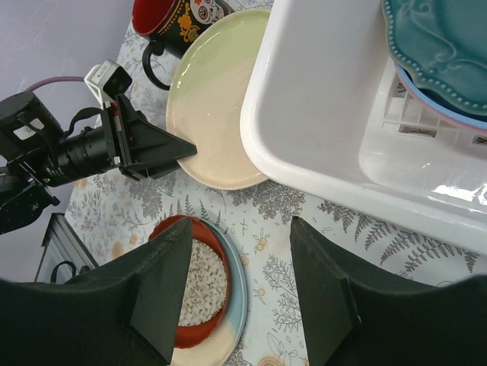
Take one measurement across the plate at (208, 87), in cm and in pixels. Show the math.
Physical span ≈ 20.1 cm
Edges: (215, 187), (218, 20)
Span in pixels = √((218 − 215)² + (187 − 20)²) = 167 px
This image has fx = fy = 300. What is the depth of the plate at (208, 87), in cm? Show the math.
Distance from the camera = focal length × physical span / span in pixels = 300 × 20.1 / 167 = 36.1 cm
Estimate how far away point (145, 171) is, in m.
0.395
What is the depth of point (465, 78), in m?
0.186
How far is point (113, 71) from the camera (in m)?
0.388
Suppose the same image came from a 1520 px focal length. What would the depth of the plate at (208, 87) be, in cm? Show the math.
Distance from the camera = focal length × physical span / span in pixels = 1520 × 20.1 / 167 = 182.9 cm
